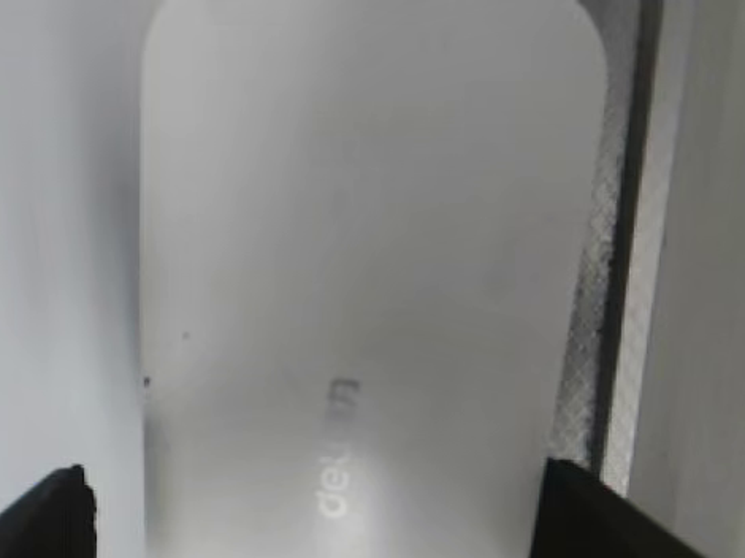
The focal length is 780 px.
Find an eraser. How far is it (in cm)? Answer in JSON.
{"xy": [359, 365], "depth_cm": 10.7}
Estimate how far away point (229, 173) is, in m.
0.101
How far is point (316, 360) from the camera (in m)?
0.107
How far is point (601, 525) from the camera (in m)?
0.096
